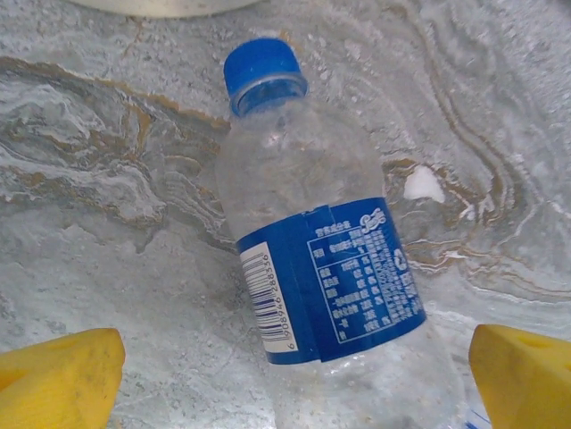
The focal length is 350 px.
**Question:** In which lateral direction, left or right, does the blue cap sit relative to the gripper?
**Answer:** Left.

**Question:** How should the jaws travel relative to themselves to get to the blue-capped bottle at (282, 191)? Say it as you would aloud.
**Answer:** Left: zero centimetres / up: three centimetres / forward: three centimetres.

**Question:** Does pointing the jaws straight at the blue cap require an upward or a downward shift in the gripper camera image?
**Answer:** Up.

